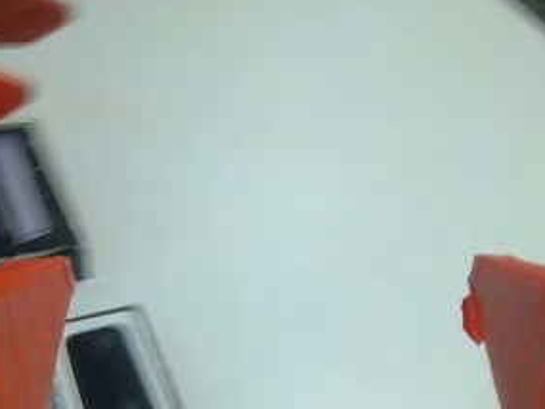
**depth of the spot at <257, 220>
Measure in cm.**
Around 36.3 cm

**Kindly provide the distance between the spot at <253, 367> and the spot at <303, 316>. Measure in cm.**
Around 4.6 cm

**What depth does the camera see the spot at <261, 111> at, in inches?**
Around 17.9 in

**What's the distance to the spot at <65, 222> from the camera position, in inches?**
Around 11.7 in

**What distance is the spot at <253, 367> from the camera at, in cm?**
Around 28.0 cm

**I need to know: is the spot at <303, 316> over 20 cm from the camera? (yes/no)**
Yes

